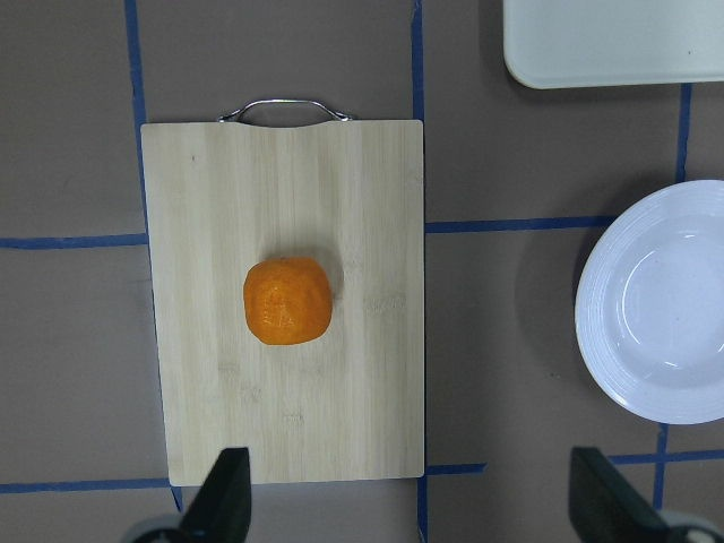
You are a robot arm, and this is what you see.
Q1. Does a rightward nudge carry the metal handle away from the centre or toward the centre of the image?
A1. Toward the centre

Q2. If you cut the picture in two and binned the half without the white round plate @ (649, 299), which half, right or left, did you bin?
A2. Left

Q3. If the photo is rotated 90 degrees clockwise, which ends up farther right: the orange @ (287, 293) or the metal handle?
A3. The metal handle

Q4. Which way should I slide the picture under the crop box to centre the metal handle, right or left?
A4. Right

